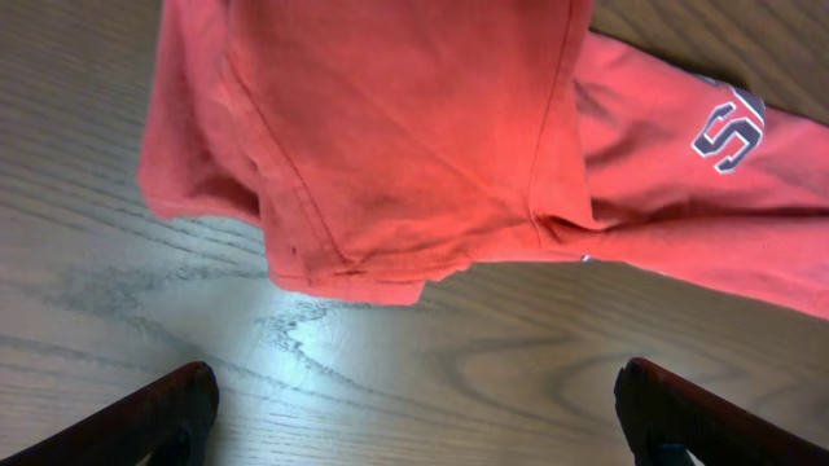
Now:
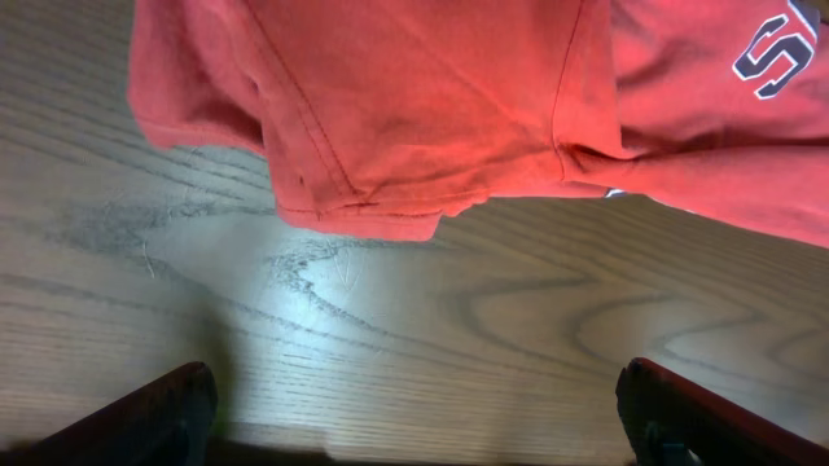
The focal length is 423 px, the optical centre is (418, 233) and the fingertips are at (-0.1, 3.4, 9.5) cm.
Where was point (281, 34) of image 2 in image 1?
[280, 123]
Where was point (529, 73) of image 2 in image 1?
[504, 156]
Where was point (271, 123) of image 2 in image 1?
[268, 199]
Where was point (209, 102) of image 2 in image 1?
[211, 178]
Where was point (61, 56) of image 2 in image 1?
[77, 135]
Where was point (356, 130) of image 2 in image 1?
[347, 206]
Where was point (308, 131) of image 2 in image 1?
[303, 206]
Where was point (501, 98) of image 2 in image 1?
[480, 178]
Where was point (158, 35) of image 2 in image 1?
[169, 123]
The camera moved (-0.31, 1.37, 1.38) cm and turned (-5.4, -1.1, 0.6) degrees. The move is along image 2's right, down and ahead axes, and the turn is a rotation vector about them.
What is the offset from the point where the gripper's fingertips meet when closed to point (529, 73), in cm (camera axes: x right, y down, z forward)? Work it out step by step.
Same point in image 1: (504, 156)
Lens distortion: small
Corrected for the turn = (504, 156) rotated by (5.4, 1.1, -0.6) degrees = (513, 113)
Parallax in y = 113 - 73 = 40 px
Pixels from centre = 113 - 233 = -120 px
Depth = (focal length · move down - pixels from centre · move ahead) / parallax = (423 · 1.37 - (-120) · 1.38) / 40 = (579.51 - (-165.6)) / 40 = 745.11 / 40 = 18.6 cm
Right of the camera = (x - centre x) · depth / focal length = (529 - 418) · 18.6 / 423 = 4.9 cm
Down from the camera = (y - centre y) · depth / focal length = (73 - 233) · 18.6 / 423 = -7.0 cm
From the fingertips = (right, down, depth) - fingertips = (4.9, -7.0, 18.6) - (-0.1, 3.4, 9.5) = (5.0, -10.4, 9.1) cm
If I closed now, would that point be between the fingertips? no
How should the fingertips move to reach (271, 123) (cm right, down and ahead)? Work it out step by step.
Same point in image 1: (268, 199)
Lens distortion: small
Corrected for the turn = (268, 199) rotated by (5.4, 1.1, -0.6) degrees = (275, 160)
Parallax in y = 160 - 123 = 37 px
Pixels from centre = 160 - 233 = -73 px
Depth = (focal length · move down - pixels from centre · move ahead) / parallax = (423 · 1.37 - (-73) · 1.38) / 37 = (579.51 - (-100.74)) / 37 = 680.25 / 37 = 18.4 cm
Right of the camera = (x - centre x) · depth / focal length = (271 - 418) · 18.4 / 423 = -6.4 cm
Down from the camera = (y - centre y) · depth / focal length = (123 - 233) · 18.4 / 423 = -4.8 cm
From the fingertips = (right, down, depth) - fingertips = (-6.4, -4.8, 18.4) - (-0.1, 3.4, 9.5) = (-6.3, -8.2, 8.9) cm
If I closed now, would that point be between the fingertips? no
